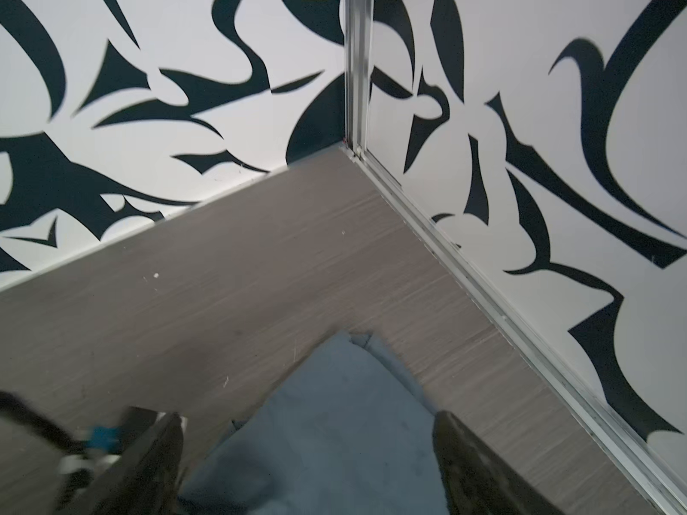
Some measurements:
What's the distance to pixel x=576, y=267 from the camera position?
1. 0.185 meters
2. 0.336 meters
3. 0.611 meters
2. 0.336 meters

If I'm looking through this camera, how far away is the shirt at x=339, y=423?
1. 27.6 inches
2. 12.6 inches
2. 12.6 inches

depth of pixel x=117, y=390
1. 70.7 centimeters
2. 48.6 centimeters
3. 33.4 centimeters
3. 33.4 centimeters

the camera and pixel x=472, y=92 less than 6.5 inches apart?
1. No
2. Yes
1. No

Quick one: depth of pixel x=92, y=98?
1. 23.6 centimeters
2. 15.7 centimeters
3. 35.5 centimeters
3. 35.5 centimeters

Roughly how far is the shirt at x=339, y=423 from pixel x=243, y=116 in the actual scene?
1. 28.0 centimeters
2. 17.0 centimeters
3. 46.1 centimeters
3. 46.1 centimeters

